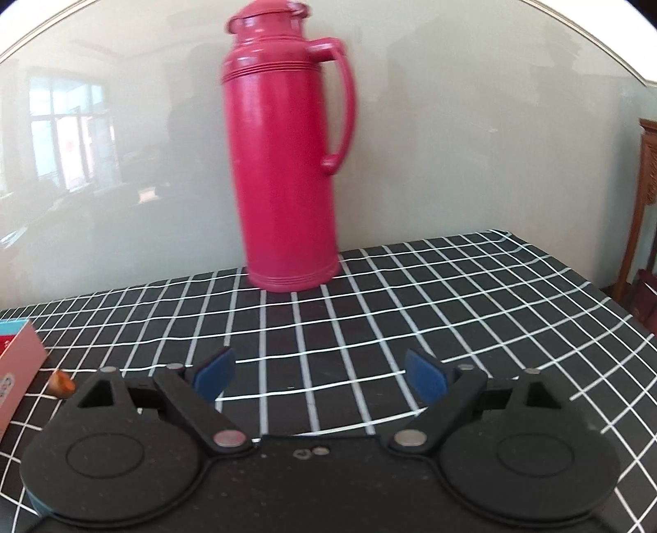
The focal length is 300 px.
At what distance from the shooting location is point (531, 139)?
1.541ft

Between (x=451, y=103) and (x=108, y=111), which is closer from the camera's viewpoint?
(x=108, y=111)

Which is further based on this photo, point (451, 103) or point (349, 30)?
point (451, 103)

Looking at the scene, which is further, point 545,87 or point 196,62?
point 545,87

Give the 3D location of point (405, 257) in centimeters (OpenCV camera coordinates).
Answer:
(12.5, -3.1, 45.0)

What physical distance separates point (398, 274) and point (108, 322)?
40.8 cm

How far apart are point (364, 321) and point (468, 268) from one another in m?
0.191

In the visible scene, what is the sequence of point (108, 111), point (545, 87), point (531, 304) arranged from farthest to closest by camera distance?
point (545, 87) → point (108, 111) → point (531, 304)

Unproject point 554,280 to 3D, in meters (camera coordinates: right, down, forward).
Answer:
(0.331, 0.003, 0.344)

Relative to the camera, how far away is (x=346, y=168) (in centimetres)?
45.2

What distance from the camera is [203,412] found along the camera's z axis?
0.064 metres

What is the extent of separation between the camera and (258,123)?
0.304 metres

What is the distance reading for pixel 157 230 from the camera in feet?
1.445

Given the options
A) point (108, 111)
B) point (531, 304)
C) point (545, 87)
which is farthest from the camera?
point (545, 87)

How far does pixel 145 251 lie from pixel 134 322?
156 mm

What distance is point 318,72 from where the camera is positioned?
0.294 m

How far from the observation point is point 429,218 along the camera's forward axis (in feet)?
1.672

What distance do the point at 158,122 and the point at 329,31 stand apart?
294 millimetres

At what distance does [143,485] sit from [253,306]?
328 mm

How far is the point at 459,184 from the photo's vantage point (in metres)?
0.490

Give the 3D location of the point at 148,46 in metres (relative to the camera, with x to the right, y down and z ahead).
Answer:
(-0.266, -0.356, 0.308)

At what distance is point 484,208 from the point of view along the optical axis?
1.698 ft

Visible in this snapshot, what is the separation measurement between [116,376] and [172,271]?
44.2 centimetres
